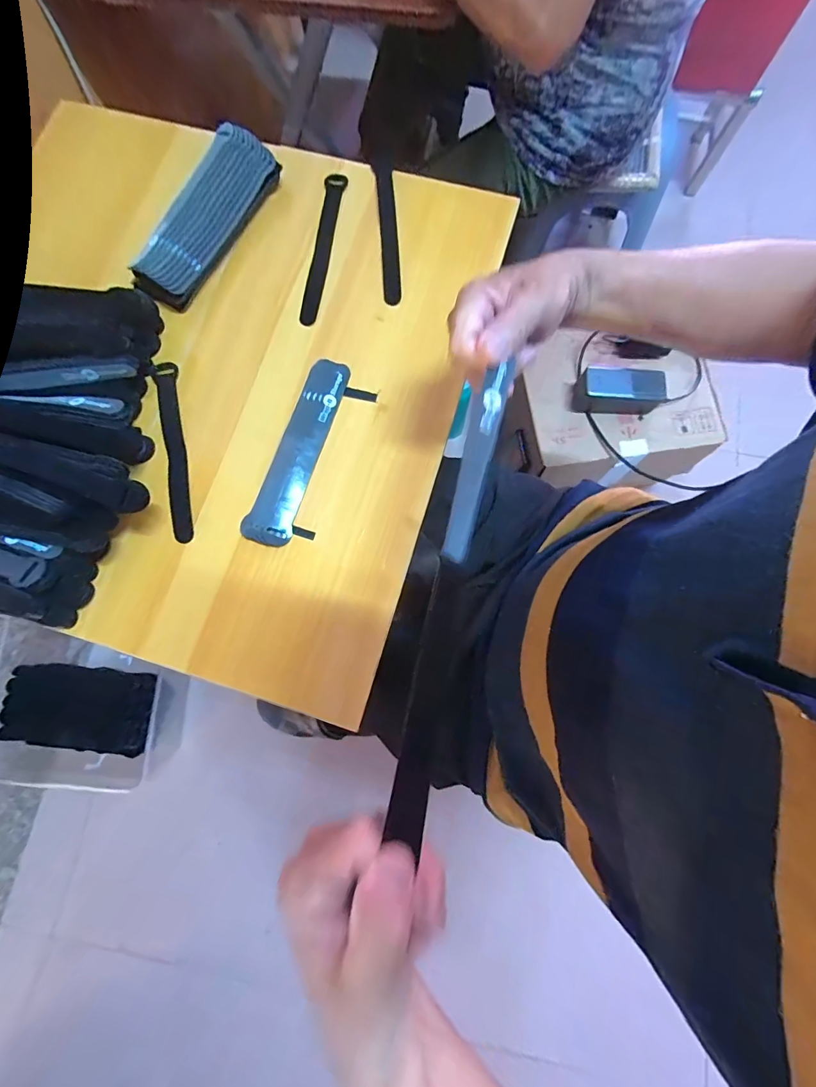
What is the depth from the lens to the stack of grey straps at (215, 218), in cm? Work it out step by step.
Opposite edges: (259, 140), (155, 300)
Actual size across the view ≈ 20.8 cm
Size in the image = √((259 - 155)² + (300 - 140)²) = 191 px
Focal length ≈ 420 px
Distance = focal length · actual size / size in the image = 420 · 20.8 / 191 = 45.7 cm
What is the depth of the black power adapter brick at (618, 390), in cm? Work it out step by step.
Opposite edges: (571, 390), (667, 391)
Actual size across the view ≈ 15.9 cm
Size in the image = √((667 - 571)² + (391 - 390)²) = 96 px
Distance = focal length · actual size / size in the image = 420 · 15.9 / 96 = 69.6 cm
